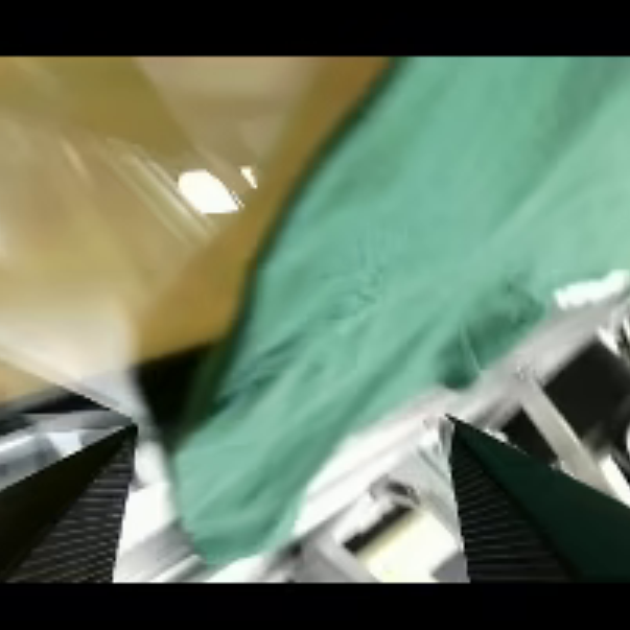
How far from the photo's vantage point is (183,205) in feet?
0.618

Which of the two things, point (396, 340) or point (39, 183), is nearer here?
point (39, 183)

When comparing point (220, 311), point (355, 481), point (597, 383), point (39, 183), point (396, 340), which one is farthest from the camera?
point (597, 383)

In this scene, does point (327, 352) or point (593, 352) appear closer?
point (327, 352)

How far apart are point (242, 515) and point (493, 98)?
8.87 inches

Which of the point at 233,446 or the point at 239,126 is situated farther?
the point at 233,446

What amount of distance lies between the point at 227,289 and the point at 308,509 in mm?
244

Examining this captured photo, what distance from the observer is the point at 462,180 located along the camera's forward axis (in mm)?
273

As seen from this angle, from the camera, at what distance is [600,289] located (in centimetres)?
55.0

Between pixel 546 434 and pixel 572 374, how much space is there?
0.499ft

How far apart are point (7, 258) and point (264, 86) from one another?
72 mm

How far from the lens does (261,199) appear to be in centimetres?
20.7

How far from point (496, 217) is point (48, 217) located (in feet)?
0.681

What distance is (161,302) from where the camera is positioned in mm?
210

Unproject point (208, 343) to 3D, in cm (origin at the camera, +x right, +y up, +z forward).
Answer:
(-3.5, -0.9, 24.3)

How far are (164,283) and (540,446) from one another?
62.8 cm

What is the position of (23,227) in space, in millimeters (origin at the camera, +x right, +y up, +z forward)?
(-62, 19, 159)

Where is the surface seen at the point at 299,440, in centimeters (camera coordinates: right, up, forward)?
(-0.7, -5.7, 34.4)

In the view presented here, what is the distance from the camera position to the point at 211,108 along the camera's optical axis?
17.3cm

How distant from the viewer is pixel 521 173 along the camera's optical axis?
305mm

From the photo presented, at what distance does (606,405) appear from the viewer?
2.337 feet

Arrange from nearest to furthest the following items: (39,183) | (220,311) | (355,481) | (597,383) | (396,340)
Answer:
(39,183) < (220,311) < (396,340) < (355,481) < (597,383)

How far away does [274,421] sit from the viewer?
1.017ft
